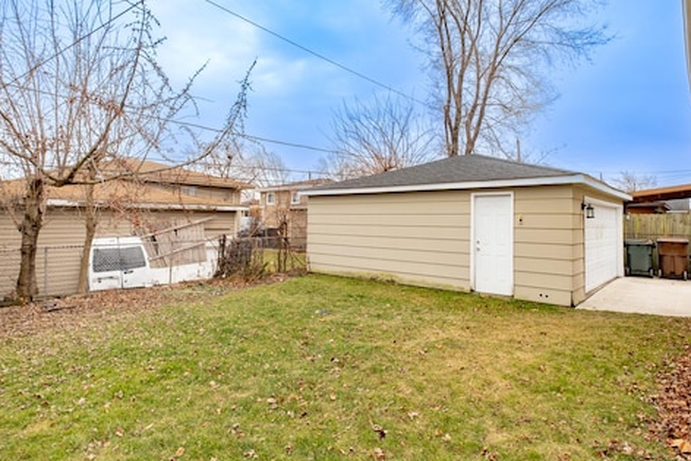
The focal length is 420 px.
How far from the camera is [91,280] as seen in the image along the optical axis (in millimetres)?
9503

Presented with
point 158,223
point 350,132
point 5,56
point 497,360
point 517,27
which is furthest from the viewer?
point 350,132

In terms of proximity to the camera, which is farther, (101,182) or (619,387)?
(101,182)

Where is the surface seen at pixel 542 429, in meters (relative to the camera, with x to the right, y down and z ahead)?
(1.45, 1.45, 3.21)

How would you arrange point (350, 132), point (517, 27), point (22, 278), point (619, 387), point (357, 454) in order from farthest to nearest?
point (350, 132) → point (517, 27) → point (22, 278) → point (619, 387) → point (357, 454)

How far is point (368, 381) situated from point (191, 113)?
5.47 meters

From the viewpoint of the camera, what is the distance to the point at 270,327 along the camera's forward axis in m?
5.95

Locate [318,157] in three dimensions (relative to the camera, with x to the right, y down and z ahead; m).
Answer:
(-1.69, -4.62, 25.82)

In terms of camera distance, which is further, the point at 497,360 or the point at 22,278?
the point at 22,278

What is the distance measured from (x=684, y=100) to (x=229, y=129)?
16.1 meters

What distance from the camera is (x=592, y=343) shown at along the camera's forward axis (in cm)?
526

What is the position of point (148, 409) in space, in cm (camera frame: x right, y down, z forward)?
(-162, 145, 349)

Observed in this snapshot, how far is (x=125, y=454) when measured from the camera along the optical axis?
112 inches

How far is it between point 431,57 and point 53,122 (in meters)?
14.8

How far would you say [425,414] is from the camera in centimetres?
342

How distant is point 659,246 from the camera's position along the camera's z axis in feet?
35.7

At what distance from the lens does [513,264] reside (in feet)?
26.1

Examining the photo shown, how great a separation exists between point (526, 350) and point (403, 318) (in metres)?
1.93

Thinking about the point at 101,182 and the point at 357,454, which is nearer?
the point at 357,454

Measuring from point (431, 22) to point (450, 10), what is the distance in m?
0.88

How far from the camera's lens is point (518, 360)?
4665 millimetres

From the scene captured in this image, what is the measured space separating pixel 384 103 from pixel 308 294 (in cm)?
1299

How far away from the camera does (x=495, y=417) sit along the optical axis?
3398mm
